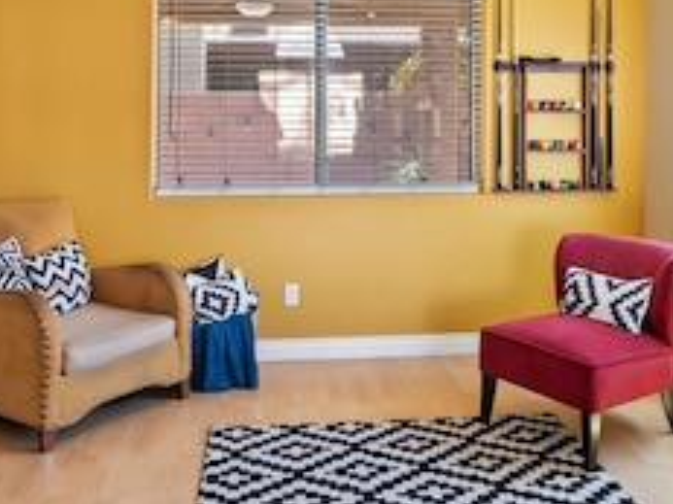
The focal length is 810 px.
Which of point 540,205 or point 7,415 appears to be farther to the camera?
point 540,205

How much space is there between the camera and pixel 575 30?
448 centimetres

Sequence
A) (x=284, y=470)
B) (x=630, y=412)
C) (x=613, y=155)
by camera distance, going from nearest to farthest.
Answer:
(x=284, y=470) < (x=630, y=412) < (x=613, y=155)

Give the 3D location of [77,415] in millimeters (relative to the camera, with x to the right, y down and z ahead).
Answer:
(-1078, 646, 3575)

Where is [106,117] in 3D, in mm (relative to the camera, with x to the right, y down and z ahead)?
(-1227, -733, 4280)

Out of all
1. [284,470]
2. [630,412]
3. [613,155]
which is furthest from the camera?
[613,155]

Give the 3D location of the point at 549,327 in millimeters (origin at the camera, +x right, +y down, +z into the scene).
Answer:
(920, 301, 3578)

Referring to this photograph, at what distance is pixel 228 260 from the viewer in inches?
176

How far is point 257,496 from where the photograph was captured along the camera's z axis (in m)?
3.14

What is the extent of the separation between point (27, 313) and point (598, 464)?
7.83 ft

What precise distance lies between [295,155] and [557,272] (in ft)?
4.99

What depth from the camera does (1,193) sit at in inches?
169

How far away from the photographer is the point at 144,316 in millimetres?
3979

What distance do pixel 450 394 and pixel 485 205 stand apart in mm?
1098

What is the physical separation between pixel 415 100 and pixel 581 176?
107 cm

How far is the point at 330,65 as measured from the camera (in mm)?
4368

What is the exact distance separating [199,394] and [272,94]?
1.59m

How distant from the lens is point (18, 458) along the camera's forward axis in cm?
347

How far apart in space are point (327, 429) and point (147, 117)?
1865 mm

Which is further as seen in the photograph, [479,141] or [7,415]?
[479,141]

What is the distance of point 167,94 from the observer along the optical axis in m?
4.31

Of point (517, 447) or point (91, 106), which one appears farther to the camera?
point (91, 106)

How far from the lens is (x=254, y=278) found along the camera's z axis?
453 cm
